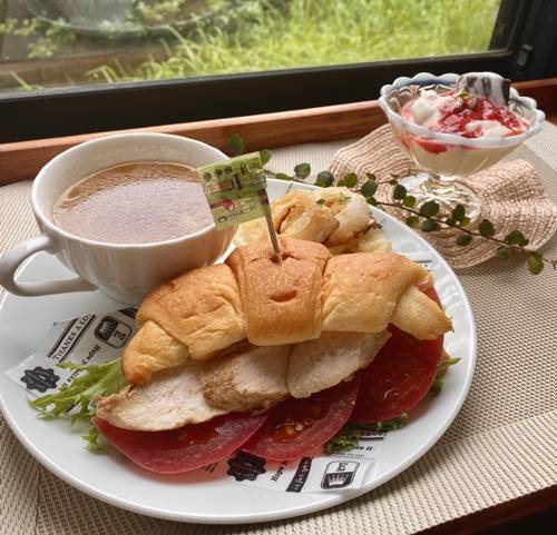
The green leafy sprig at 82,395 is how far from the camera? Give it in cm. 44.4 cm
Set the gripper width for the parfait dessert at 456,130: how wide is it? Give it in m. 0.093 m
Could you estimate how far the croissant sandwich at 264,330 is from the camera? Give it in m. 0.437 m
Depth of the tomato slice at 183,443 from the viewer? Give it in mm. 430 mm
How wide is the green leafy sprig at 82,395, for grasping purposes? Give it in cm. 4.3 cm
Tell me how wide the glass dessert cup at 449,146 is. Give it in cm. 9.4 cm
